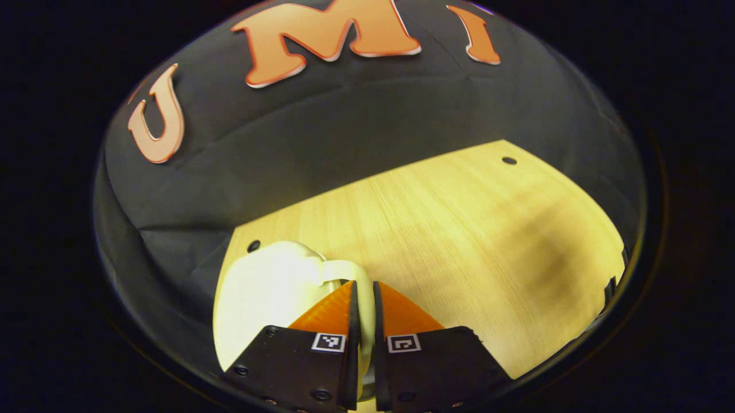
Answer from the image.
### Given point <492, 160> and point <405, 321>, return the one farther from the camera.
point <492, 160>

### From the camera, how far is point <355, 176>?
541 mm

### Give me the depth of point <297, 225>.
543 mm

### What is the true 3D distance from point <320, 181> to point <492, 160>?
592 mm

